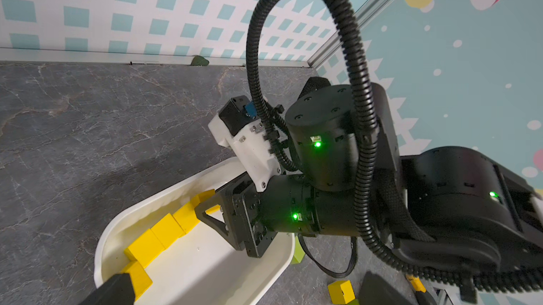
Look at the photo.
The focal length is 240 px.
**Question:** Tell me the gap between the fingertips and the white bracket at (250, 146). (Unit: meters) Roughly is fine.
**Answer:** 0.16 meters

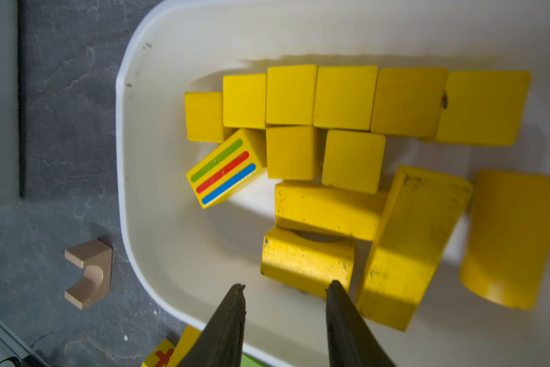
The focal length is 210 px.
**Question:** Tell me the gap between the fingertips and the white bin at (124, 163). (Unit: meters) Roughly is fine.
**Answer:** 0.13 meters

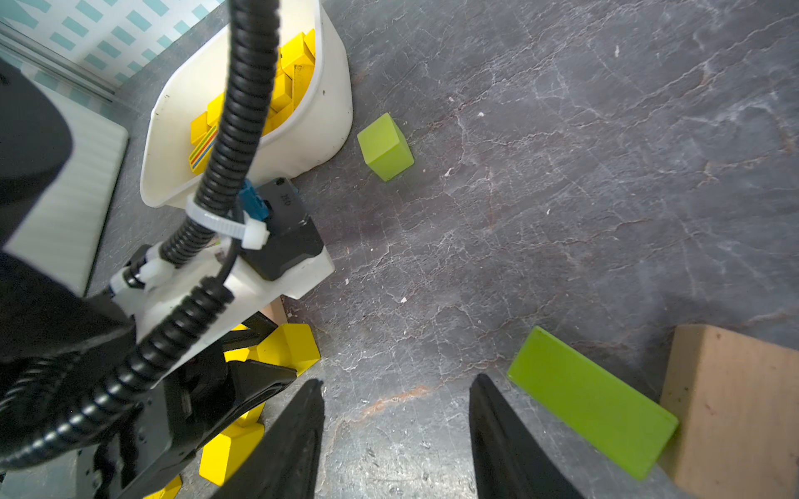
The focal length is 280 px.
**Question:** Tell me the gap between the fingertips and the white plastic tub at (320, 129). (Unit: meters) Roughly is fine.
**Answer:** 0.20 meters

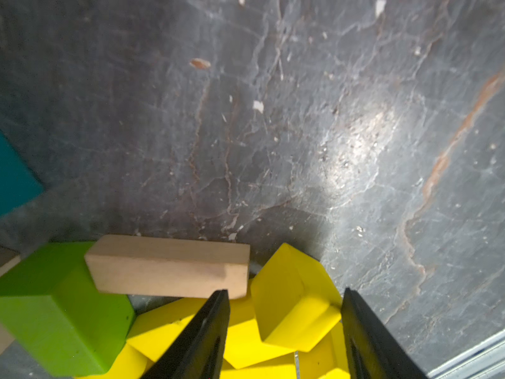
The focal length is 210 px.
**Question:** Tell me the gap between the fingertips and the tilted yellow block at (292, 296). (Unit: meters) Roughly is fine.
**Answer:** 0.01 meters

